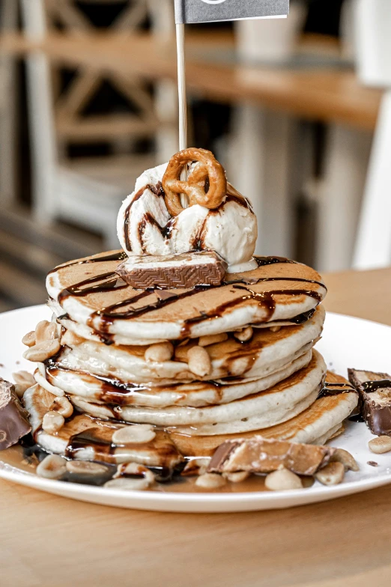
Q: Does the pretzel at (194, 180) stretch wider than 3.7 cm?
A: no
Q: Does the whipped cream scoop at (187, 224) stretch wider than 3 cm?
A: yes
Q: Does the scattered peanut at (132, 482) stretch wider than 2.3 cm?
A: no
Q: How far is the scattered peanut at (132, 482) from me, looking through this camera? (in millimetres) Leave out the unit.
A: 408
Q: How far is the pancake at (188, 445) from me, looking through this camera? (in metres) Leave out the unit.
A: 0.434
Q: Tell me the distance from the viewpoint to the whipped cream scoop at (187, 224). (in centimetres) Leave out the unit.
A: 46.8
